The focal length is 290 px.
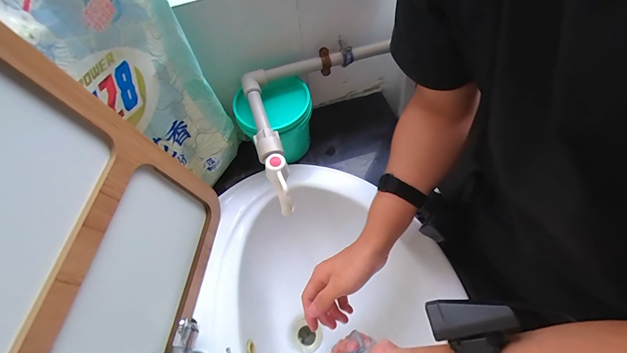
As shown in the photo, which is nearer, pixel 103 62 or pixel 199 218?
pixel 103 62

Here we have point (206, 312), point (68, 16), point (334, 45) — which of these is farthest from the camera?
point (334, 45)

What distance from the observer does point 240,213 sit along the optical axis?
518 millimetres

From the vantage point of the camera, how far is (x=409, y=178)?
0.405 m

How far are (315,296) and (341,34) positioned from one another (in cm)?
42.2

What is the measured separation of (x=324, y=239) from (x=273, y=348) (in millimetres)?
218

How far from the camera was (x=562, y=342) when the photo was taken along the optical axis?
22.9cm

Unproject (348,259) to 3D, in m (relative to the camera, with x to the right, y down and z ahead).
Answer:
(0.046, 0.107, 0.381)

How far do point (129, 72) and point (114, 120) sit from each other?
3.42 inches

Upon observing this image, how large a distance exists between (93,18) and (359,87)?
0.455 metres

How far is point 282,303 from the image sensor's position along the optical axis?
555 millimetres

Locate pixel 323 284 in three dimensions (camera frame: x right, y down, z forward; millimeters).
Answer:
(14, 144, 391)

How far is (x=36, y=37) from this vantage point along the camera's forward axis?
0.330 m

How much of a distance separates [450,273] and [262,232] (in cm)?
31.5

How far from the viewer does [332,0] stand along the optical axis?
18.37 inches

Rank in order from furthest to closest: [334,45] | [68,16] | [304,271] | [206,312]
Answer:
1. [304,271]
2. [334,45]
3. [206,312]
4. [68,16]

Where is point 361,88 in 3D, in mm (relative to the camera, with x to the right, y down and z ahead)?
(103, -189, 630)

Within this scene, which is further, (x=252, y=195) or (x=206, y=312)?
(x=252, y=195)

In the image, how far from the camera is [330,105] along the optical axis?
0.641 meters

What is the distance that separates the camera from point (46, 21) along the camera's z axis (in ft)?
1.121

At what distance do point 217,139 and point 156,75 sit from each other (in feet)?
0.436

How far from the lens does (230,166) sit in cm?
57.3

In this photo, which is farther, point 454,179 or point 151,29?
point 454,179
